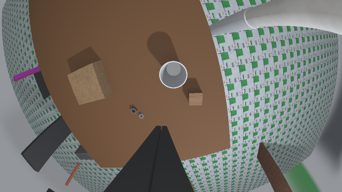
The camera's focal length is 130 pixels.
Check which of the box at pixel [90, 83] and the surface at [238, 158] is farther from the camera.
surface at [238, 158]
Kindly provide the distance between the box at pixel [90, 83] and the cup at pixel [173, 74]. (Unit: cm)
32.7
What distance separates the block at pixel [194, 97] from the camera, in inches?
17.6
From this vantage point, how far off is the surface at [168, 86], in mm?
383
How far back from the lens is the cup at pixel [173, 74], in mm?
465
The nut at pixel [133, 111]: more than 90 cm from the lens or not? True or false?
False.
